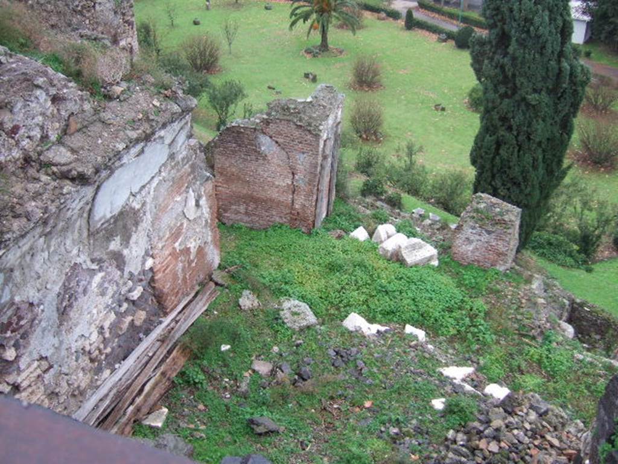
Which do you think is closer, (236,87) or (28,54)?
(28,54)

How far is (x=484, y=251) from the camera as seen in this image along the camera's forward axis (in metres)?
10.1

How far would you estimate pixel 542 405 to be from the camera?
7.10 meters

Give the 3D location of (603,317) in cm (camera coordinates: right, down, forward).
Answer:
(458, 132, 1039)

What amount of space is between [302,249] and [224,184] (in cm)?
162

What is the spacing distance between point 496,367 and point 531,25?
20.7ft

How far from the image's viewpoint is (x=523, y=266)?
37.3 ft

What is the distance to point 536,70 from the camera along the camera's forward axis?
37.4ft

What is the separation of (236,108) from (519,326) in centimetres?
1160

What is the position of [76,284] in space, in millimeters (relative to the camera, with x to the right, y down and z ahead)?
(-1775, 401, 5098)

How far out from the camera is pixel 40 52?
17.9 feet

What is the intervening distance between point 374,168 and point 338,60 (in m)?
9.45

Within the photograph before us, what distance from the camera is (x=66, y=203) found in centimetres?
459

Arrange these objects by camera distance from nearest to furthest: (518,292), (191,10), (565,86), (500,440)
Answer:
1. (500,440)
2. (518,292)
3. (565,86)
4. (191,10)

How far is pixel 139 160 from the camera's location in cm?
546

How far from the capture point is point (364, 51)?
24.1 metres

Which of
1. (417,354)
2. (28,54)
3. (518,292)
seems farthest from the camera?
(518,292)

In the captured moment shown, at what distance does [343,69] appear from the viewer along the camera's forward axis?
74.1 ft

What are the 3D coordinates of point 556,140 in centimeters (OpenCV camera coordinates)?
(435, -162, 1177)

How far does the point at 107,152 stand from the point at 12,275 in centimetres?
112

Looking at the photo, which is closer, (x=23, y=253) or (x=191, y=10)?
(x=23, y=253)

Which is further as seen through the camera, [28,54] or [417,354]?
[417,354]

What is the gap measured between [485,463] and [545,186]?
7.25 metres
